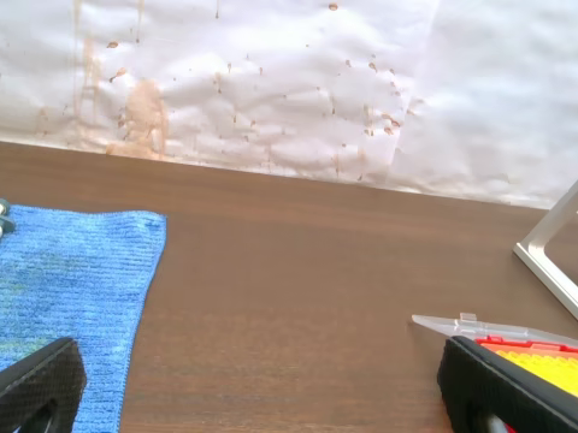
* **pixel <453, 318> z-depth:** 40 centimeters.
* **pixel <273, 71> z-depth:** 56 centimeters.
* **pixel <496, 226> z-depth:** 62 centimeters.
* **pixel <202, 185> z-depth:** 55 centimeters.
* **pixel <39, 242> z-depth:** 36 centimeters.
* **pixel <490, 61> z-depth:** 60 centimeters.
